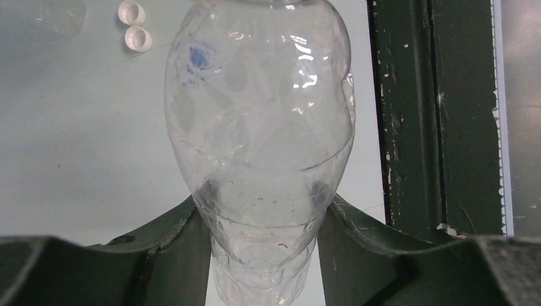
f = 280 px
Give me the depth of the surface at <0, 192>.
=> 428 millimetres.
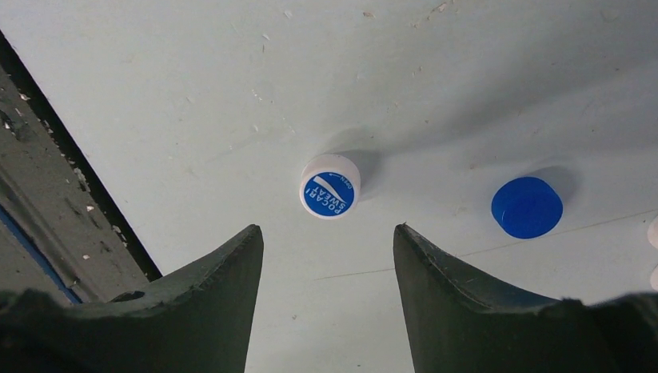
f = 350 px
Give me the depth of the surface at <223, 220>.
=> 194 millimetres.
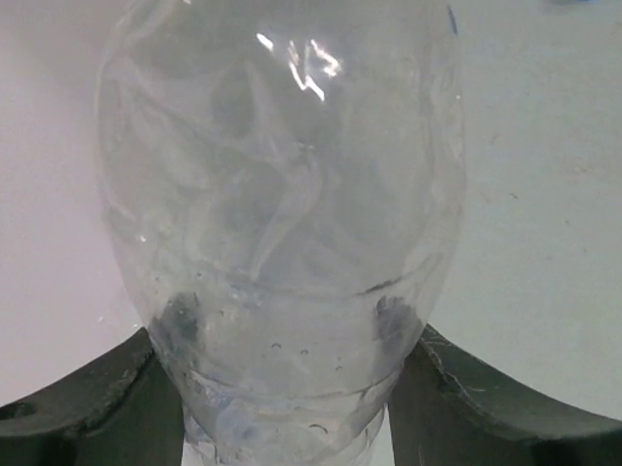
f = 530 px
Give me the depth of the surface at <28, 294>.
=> 652 millimetres.
